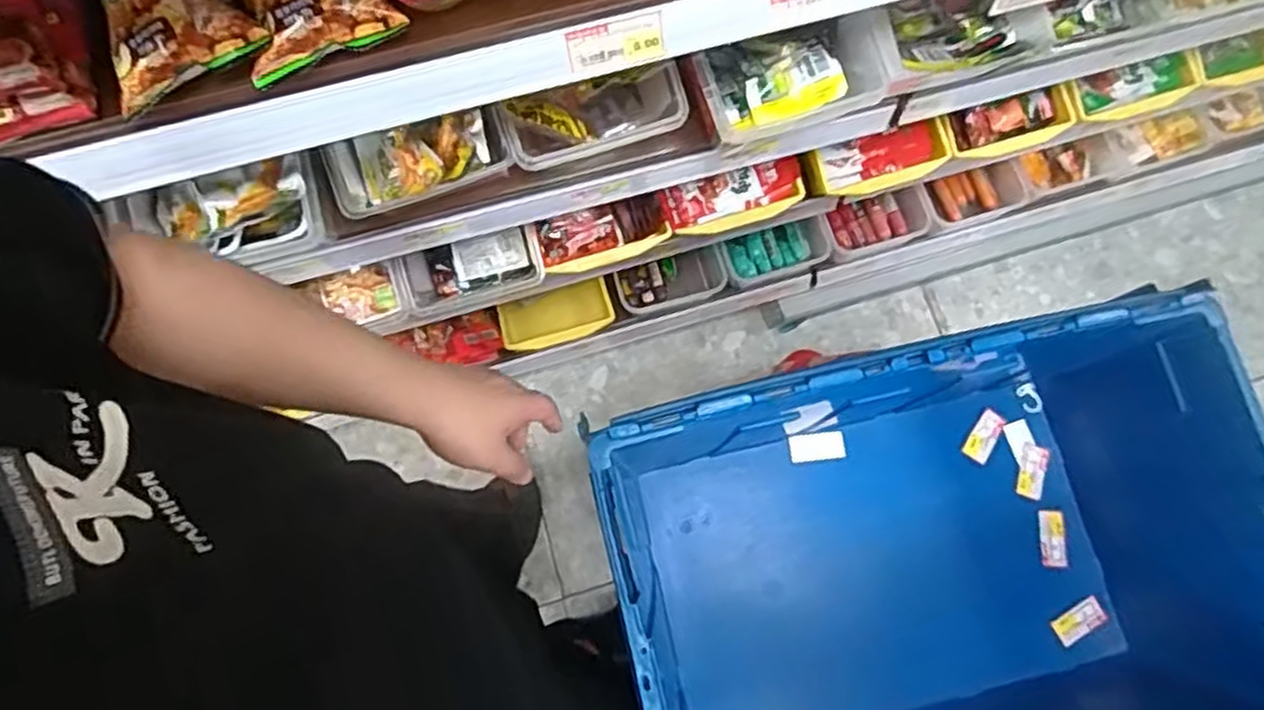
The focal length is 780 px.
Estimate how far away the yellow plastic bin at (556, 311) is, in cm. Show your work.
Opposite edges: (501, 336), (612, 300)
Physical span ≈ 18.0 cm
Apparent span = √((612 - 501)² + (336 - 300)²) = 117 px
Distance from the camera = focal length × physical span / apparent span = 780 × 18.0 / 117 = 120.0 cm
